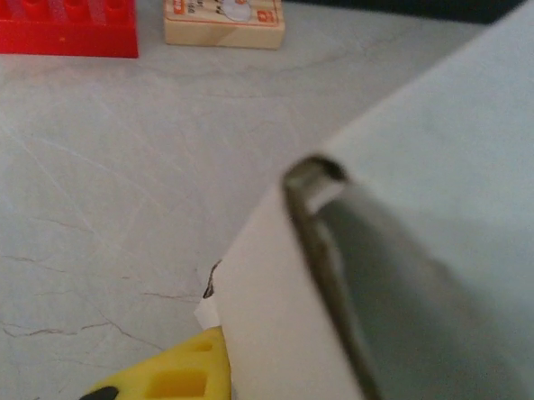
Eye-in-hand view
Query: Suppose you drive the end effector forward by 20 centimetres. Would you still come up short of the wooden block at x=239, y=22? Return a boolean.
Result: false
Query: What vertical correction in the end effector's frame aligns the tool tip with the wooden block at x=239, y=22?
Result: up: 8.2 centimetres
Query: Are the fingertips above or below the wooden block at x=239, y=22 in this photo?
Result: below
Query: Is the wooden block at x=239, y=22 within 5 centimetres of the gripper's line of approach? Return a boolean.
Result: false
